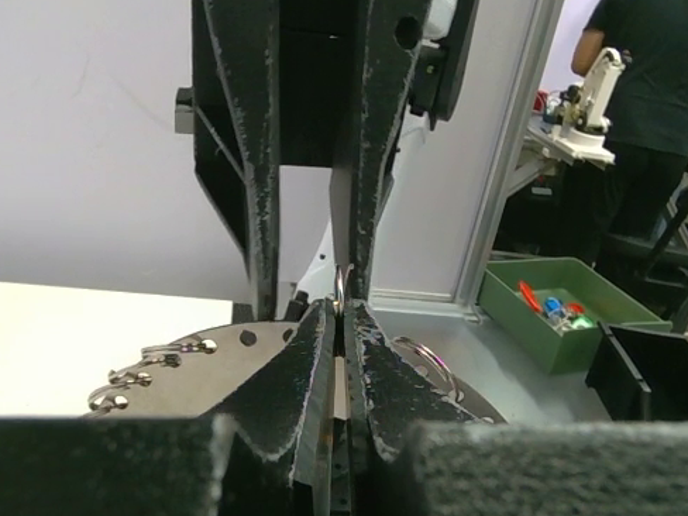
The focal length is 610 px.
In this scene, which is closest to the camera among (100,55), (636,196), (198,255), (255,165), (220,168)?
(255,165)

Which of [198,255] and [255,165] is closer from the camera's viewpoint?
[255,165]

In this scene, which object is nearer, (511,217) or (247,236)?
(247,236)

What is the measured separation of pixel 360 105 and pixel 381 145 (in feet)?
0.041

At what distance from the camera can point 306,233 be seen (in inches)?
32.70

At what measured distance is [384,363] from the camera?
10.2 cm

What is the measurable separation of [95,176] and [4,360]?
248 mm

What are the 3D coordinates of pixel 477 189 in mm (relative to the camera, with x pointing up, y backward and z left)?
(92, -819, -179)

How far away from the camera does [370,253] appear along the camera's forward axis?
170mm

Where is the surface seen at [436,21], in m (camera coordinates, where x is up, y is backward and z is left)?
(0.207, -0.529, -0.081)

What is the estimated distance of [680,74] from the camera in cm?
188.1

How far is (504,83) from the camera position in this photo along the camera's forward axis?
75.6 centimetres

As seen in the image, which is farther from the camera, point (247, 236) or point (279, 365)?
point (247, 236)

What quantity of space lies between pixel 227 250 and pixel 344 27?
2.150 feet

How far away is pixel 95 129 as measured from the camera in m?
0.728

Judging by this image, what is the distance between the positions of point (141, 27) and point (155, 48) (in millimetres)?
27

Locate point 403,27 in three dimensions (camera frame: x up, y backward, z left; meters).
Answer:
(0.065, -0.169, -0.017)

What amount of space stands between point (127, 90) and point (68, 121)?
0.080 meters

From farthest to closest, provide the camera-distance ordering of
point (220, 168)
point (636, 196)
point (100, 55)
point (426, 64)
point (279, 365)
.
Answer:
point (636, 196), point (100, 55), point (426, 64), point (220, 168), point (279, 365)

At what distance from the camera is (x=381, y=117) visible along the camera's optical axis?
16.4cm

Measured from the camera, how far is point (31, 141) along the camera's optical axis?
2.377ft

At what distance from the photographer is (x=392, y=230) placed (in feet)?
2.719

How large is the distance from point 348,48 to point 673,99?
204.4 cm
